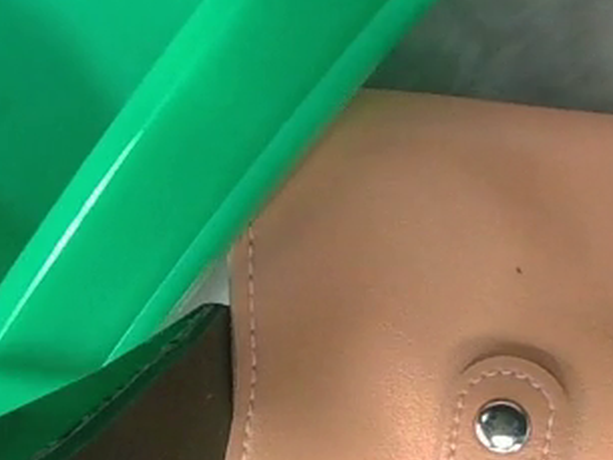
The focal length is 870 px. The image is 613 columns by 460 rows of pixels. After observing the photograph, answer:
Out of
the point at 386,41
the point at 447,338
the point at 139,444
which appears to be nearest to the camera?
the point at 139,444

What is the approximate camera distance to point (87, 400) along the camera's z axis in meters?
0.10

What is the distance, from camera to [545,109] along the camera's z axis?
0.474ft

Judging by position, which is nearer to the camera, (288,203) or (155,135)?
(155,135)

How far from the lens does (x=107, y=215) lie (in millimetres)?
132

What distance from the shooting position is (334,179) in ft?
0.49

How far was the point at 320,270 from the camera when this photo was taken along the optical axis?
0.15 m

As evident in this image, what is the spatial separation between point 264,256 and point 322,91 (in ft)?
0.11

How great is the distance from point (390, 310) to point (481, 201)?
0.03 meters

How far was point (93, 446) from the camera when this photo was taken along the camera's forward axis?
0.09 m

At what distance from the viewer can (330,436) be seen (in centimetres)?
15.7

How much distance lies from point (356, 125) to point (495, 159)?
0.95 inches

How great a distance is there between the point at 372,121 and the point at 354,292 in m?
0.03

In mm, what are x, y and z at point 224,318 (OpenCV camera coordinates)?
(-12, 14, 142)

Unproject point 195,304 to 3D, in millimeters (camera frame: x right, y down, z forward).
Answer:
(-20, 14, 174)

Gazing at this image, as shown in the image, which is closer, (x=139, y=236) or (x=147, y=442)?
(x=147, y=442)

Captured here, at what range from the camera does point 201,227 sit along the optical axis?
140mm

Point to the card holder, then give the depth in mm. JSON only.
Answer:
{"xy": [531, 268], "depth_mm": 145}

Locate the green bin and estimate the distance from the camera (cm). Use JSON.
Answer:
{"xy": [7, 79], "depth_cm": 18.0}
